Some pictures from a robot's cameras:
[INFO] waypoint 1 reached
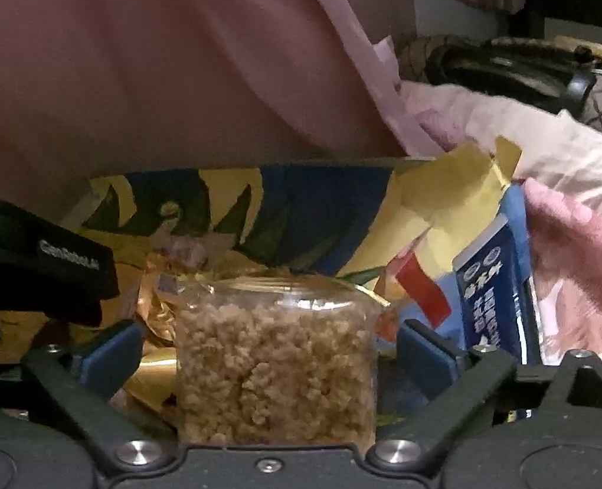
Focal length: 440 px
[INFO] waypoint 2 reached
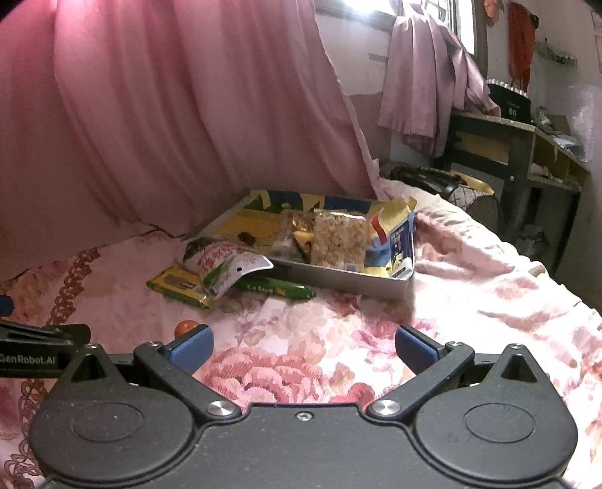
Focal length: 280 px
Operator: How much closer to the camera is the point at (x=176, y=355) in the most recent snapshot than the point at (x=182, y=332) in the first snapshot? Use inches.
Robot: 2.9
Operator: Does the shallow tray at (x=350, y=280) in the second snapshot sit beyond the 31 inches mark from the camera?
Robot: no
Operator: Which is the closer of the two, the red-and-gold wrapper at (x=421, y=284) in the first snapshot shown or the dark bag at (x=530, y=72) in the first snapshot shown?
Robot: red-and-gold wrapper
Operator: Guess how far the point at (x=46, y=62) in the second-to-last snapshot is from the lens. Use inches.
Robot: 11.7
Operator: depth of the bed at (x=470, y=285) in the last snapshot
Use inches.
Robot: 14.8
